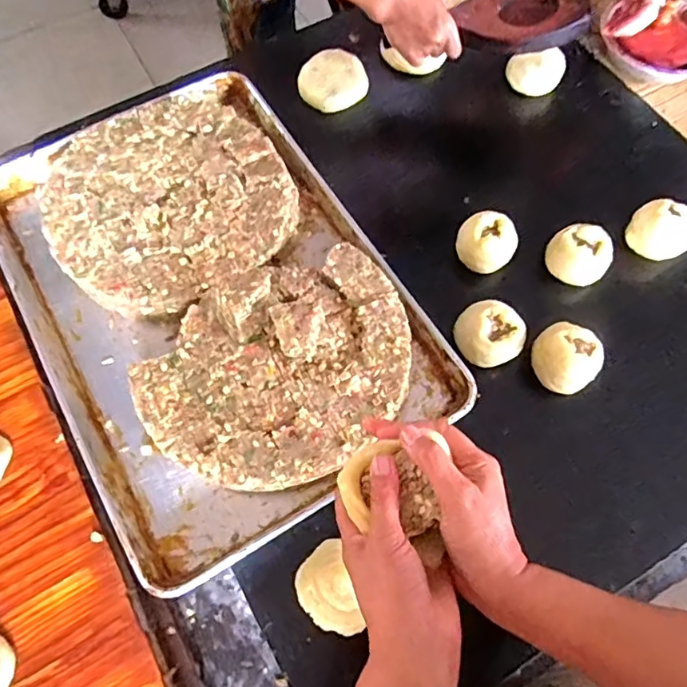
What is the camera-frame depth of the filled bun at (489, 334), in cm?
64.5
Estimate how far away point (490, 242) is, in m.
0.663
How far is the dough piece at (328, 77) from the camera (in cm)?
82.9
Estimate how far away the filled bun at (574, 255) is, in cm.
69.9
